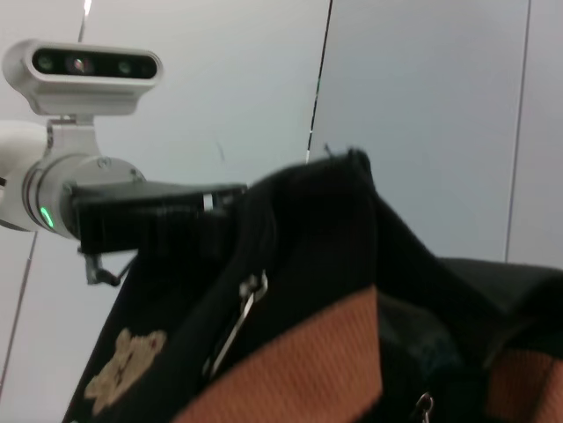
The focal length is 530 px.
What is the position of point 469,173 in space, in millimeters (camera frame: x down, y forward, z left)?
(-54, 728, -247)

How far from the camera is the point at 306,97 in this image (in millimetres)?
963

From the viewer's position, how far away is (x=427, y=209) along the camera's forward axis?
0.767 m

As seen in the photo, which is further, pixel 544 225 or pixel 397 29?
pixel 397 29

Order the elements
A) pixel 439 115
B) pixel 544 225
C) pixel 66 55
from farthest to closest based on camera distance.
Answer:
1. pixel 439 115
2. pixel 544 225
3. pixel 66 55

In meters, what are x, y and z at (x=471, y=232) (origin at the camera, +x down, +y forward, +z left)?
(0.026, 0.709, -0.244)

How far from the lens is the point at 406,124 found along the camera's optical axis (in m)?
0.826

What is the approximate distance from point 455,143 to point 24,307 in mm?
615

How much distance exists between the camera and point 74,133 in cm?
39.1

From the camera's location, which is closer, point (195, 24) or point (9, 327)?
point (9, 327)

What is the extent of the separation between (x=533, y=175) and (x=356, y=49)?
414mm

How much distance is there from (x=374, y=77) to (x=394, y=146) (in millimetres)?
138

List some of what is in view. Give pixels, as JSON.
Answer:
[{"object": "bag", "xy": [351, 228]}]

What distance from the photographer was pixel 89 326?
0.734 m

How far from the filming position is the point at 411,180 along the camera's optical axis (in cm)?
80.1

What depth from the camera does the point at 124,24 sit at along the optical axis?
75.7 cm

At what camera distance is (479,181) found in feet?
2.342

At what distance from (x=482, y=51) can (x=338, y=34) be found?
1.007 feet
